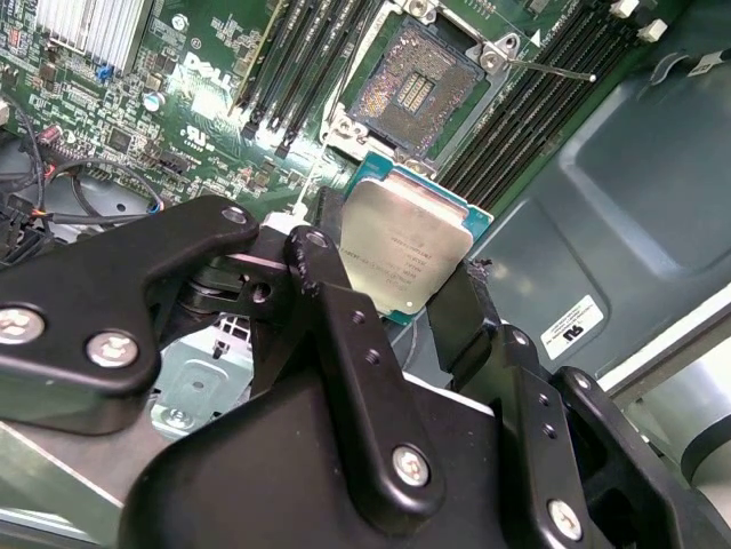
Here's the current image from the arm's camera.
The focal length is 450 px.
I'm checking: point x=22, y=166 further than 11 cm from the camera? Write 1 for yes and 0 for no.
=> 1
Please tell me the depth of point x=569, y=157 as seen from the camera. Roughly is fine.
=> Roughly 26 cm from the viewpoint.
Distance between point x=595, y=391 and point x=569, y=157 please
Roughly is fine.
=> Close to 19 cm.
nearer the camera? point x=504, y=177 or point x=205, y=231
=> Point x=205, y=231 is closer.
